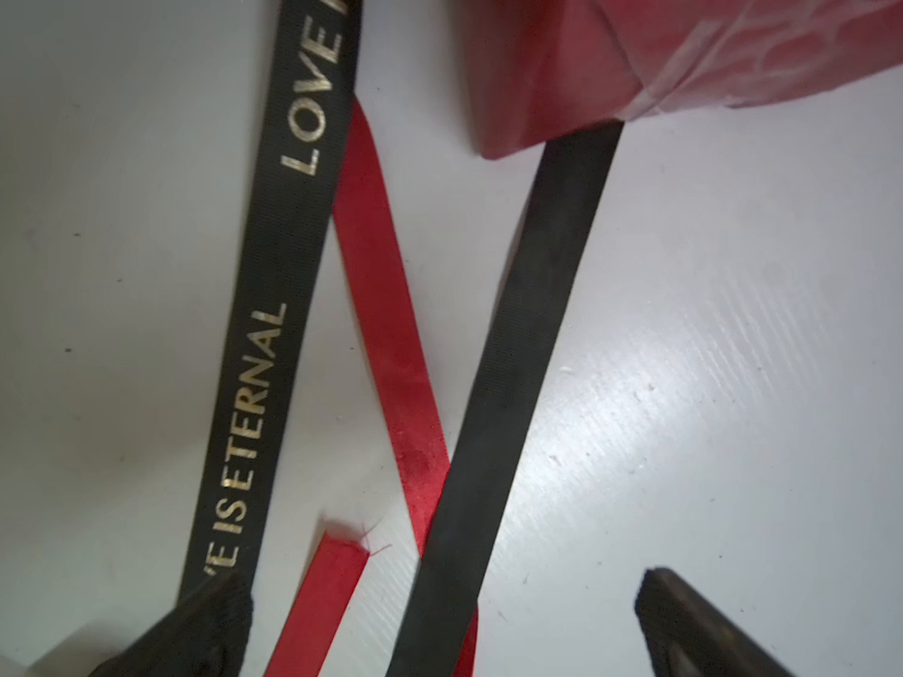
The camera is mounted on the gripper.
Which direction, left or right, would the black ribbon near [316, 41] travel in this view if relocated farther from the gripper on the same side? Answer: left
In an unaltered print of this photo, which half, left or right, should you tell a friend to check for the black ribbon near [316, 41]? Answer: left
